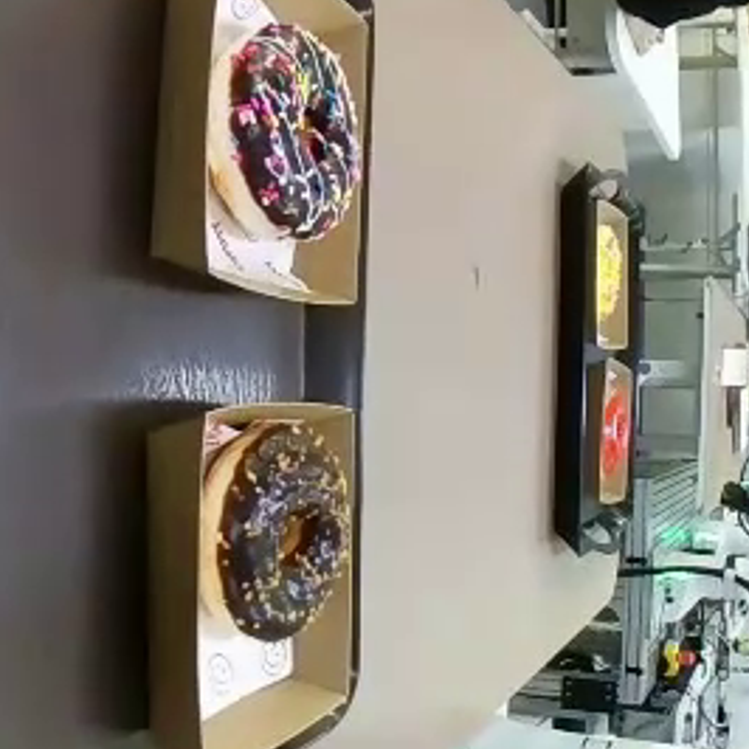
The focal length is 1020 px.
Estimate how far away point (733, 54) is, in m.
3.798
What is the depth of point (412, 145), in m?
0.613
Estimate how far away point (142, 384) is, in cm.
38.1
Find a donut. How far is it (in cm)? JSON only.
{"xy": [285, 156], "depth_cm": 39.2}
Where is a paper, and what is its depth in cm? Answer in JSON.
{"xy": [243, 15], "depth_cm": 39.0}
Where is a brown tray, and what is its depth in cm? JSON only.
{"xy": [54, 344], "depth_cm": 33.4}
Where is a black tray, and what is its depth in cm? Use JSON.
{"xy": [592, 527], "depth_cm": 103.1}
